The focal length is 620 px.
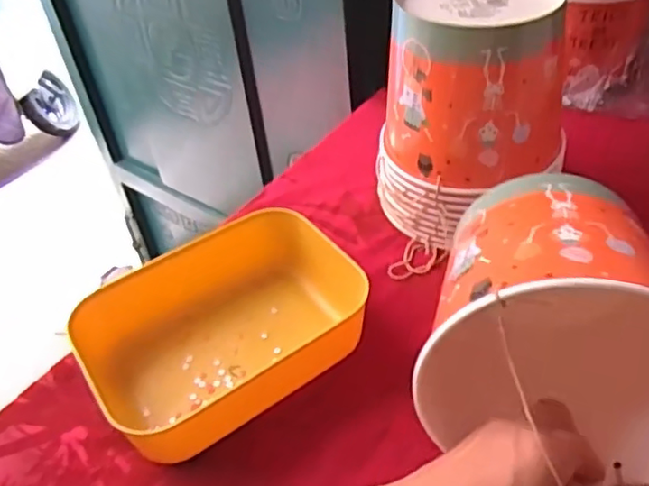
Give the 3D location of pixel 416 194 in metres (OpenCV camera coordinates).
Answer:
(0.078, -0.042, 0.518)

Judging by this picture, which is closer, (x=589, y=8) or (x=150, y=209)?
(x=589, y=8)

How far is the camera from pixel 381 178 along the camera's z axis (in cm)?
56.0

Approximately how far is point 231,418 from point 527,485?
19.5cm

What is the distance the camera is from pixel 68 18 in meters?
1.167

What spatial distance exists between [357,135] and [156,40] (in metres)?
0.479

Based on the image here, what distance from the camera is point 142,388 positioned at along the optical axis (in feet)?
1.494

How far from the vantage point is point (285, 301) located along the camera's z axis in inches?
19.84

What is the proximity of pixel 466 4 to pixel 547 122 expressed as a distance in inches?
4.47

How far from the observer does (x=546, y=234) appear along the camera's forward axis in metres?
0.330

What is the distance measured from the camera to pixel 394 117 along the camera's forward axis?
1.674 feet

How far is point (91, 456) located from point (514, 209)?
0.320 meters

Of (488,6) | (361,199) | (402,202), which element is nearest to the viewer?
(488,6)

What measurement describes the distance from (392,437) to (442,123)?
23.0 cm

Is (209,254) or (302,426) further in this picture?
(209,254)

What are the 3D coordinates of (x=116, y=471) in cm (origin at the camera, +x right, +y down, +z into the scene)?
(-13.4, 14.7, 41.9)

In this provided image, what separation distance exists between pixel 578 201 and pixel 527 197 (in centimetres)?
3.0

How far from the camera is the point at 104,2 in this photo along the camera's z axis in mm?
1024

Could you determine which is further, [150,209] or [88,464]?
[150,209]

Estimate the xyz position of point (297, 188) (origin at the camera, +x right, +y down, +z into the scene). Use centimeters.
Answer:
(-2.7, -5.6, 63.5)

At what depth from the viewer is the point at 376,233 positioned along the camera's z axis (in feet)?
1.842

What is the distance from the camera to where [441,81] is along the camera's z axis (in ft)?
1.485

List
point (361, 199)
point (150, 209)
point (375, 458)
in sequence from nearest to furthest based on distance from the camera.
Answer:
point (375, 458), point (361, 199), point (150, 209)
